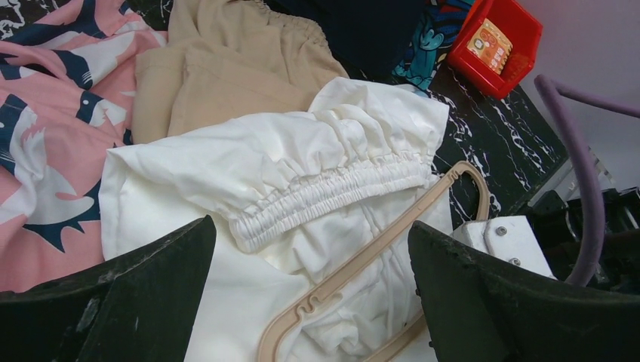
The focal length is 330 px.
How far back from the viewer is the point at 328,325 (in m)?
0.291

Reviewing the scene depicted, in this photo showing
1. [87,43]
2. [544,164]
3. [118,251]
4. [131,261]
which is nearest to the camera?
[131,261]

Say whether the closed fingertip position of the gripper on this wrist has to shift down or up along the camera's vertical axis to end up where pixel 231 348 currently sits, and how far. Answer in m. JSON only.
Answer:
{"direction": "down", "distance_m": 0.106}

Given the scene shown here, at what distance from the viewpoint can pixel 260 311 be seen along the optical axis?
260 mm

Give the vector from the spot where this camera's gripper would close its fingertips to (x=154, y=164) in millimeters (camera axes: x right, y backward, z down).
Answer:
(-116, -90, -32)

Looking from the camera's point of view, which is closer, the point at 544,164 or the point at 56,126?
the point at 56,126

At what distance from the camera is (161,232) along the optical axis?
9.30 inches

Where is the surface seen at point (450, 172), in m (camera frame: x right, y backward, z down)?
(0.190, -0.453, -0.016)

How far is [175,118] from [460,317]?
0.900 feet

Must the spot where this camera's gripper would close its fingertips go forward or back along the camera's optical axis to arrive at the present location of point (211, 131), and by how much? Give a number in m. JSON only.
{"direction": "forward", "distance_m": 0.111}

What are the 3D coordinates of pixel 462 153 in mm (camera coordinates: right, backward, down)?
(231, -507, -48)

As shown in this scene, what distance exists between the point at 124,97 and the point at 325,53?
0.775 feet

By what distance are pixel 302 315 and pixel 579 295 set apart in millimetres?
242

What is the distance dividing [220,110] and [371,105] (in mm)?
151

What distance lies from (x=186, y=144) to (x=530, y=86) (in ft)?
2.291

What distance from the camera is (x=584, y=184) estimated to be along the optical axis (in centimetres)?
14.0

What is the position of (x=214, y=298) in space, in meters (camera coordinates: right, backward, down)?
(-0.075, -0.244, 0.086)

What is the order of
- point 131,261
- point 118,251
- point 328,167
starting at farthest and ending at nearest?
1. point 328,167
2. point 118,251
3. point 131,261

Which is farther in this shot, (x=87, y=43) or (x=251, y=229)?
(x=87, y=43)

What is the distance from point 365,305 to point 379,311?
2.2 centimetres

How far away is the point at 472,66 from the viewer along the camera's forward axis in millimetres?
538

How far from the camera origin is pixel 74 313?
62 millimetres

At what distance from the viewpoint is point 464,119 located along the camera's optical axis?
1.766 ft

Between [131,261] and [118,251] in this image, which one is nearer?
[131,261]

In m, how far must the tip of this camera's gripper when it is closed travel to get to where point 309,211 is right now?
0.138

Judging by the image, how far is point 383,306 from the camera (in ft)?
1.093

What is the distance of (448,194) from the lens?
1.471 ft
